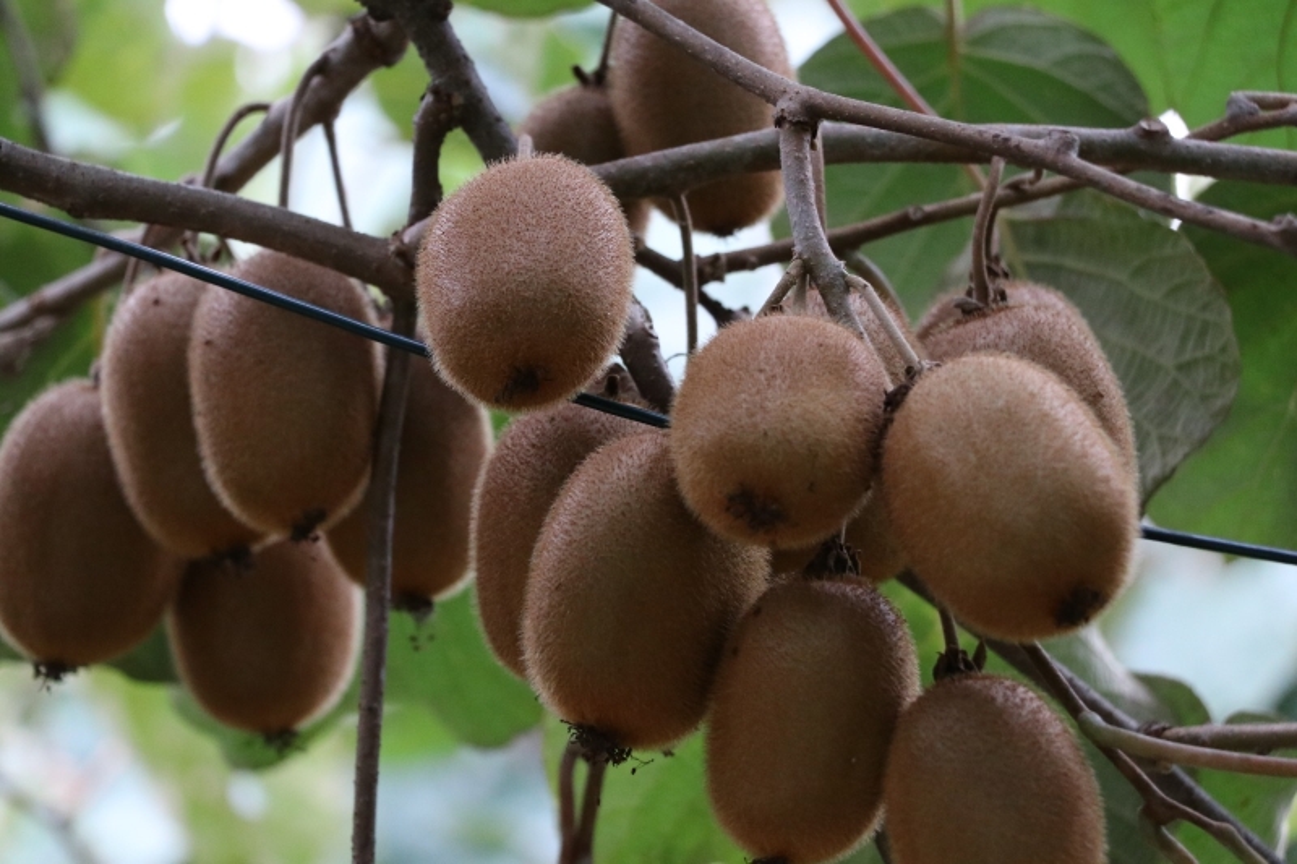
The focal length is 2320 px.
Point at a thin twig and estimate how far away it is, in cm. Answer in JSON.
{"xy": [811, 226], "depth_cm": 45.1}
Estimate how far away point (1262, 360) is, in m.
0.661
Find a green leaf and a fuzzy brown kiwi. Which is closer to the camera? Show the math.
Green leaf: pixel (1138, 316), depth ≈ 62.0 cm
Fuzzy brown kiwi: pixel (633, 600), depth ≈ 44.2 cm
Compare the depths: 44.2 < 62.0
Closer to the camera: fuzzy brown kiwi
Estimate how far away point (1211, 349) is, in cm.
59.7
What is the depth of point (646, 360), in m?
0.509
